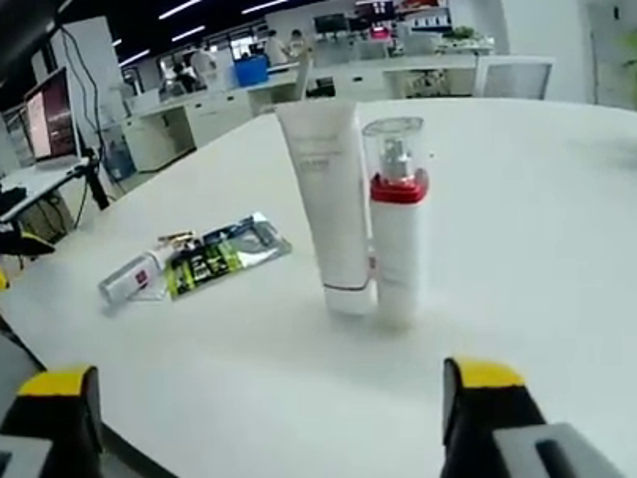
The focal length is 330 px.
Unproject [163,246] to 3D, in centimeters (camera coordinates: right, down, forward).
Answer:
(-23.2, 1.4, 46.1)

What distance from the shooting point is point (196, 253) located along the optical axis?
0.429 meters

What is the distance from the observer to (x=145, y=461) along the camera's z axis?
186mm

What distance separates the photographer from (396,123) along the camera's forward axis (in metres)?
0.205

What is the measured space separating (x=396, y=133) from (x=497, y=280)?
0.194 m

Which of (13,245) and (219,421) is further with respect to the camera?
(13,245)

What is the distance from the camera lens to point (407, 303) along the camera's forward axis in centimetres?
25.7

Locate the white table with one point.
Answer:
(557, 349)

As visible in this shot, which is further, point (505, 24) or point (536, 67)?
point (505, 24)

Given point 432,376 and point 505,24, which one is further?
point 505,24

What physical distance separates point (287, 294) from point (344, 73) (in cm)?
233.5

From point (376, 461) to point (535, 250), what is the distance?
0.277 m

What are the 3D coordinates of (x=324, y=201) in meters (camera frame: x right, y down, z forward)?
(0.004, -0.028, 0.244)

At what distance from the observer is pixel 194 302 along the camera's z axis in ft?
1.149

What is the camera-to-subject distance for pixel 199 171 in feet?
2.570

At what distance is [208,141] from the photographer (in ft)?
9.707

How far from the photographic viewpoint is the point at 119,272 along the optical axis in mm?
364

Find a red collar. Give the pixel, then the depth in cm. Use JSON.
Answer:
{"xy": [401, 188], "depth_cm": 20.9}

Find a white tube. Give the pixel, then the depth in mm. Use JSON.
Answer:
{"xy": [327, 210], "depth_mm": 247}

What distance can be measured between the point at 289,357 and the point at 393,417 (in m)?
0.104
